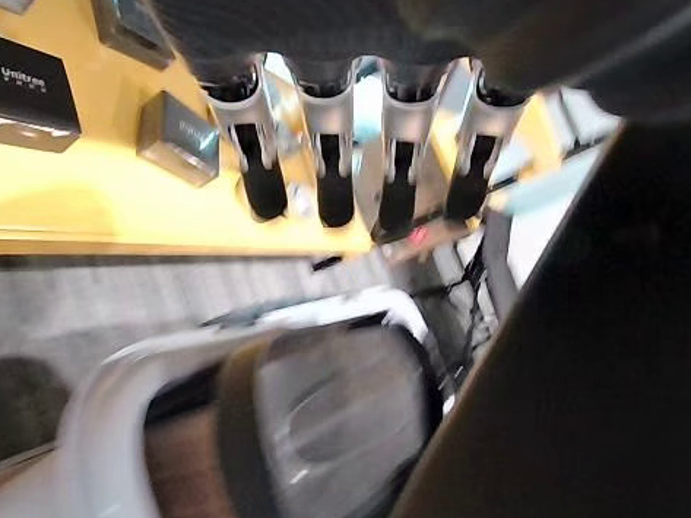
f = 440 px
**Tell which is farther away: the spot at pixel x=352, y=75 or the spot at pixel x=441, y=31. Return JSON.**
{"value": "spot at pixel x=352, y=75"}

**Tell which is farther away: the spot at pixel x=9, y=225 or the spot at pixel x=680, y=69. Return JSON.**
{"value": "spot at pixel x=9, y=225"}

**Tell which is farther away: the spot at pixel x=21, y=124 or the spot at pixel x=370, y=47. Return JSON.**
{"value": "spot at pixel x=21, y=124"}

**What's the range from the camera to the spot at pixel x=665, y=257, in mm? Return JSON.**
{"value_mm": 119}

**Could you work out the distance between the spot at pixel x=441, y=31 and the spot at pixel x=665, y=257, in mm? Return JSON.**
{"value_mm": 95}

